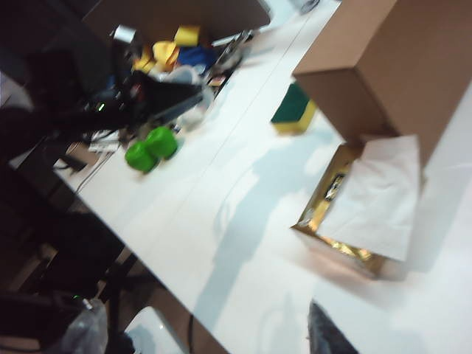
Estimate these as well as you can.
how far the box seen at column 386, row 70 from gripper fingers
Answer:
310 mm
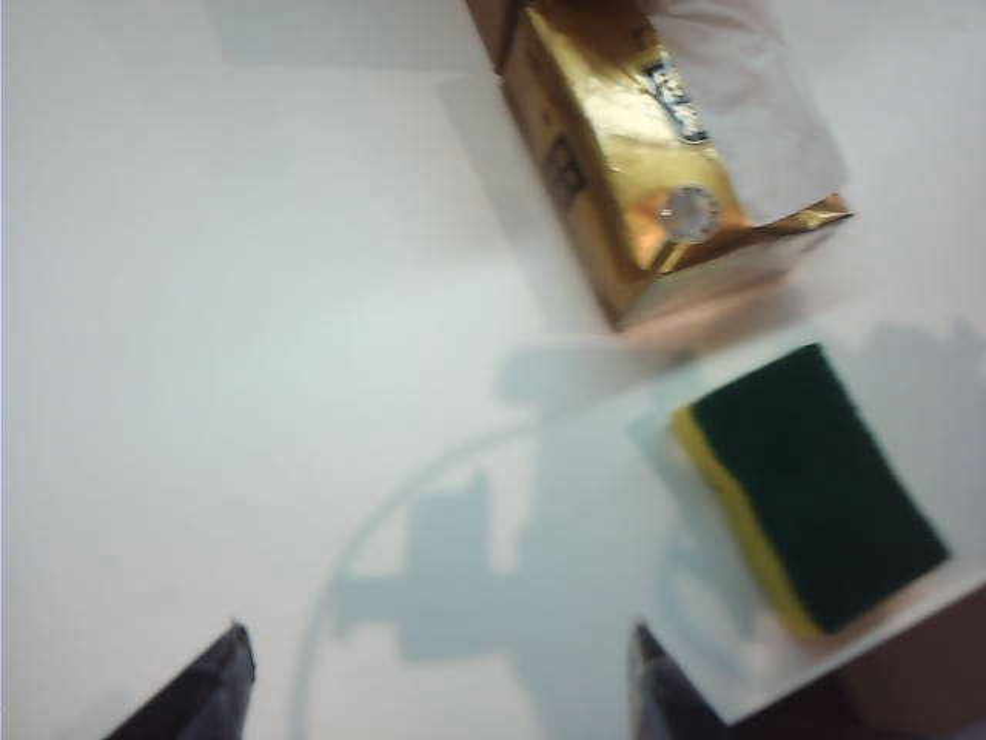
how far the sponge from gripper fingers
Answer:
233 mm
